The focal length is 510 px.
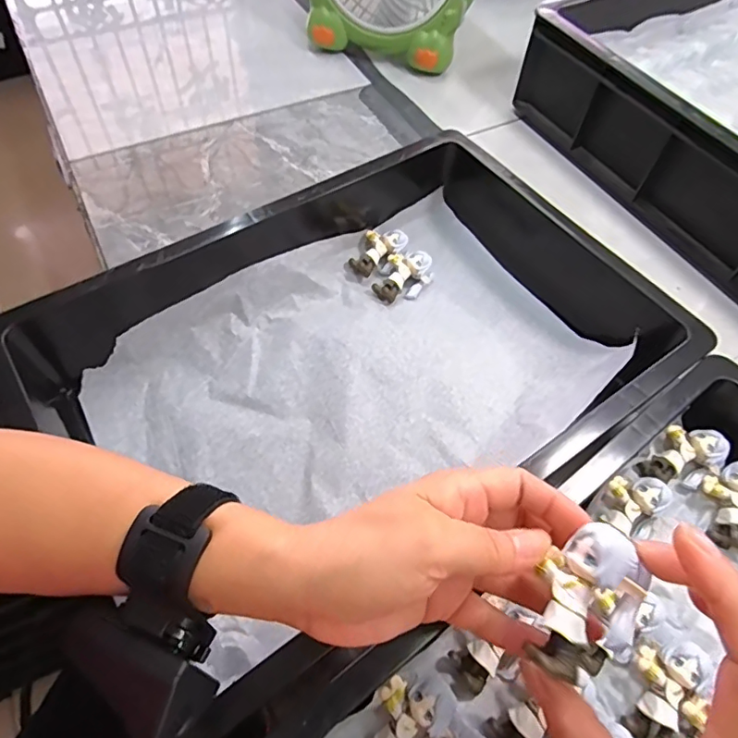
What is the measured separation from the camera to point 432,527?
0.200 m

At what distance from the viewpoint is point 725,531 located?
0.365 metres

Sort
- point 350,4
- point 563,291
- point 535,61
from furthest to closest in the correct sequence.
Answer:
point 350,4
point 535,61
point 563,291

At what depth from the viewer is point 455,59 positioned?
745 millimetres

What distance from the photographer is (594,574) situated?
0.207 metres

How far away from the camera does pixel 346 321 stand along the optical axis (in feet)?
1.524

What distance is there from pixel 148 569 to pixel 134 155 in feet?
1.876

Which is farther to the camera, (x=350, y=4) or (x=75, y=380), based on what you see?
(x=350, y=4)

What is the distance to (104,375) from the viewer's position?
1.453 feet

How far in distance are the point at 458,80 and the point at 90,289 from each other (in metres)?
0.590

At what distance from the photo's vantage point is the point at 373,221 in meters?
0.532

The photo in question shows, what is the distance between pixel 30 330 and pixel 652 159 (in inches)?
23.59

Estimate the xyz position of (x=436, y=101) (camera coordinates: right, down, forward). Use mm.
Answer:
(92, -361, 693)

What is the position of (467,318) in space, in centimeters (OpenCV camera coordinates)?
(9.3, -4.8, 48.6)

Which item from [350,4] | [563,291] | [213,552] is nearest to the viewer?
[213,552]

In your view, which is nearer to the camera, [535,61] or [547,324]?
[547,324]

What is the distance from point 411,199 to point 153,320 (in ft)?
0.911

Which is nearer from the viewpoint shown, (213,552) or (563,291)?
(213,552)

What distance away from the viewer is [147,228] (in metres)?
0.564

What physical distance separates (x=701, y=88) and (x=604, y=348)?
16.34 inches

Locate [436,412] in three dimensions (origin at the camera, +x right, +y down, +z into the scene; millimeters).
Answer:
(57, 37, 430)

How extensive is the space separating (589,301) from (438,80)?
403 millimetres

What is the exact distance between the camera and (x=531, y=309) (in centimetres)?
49.8
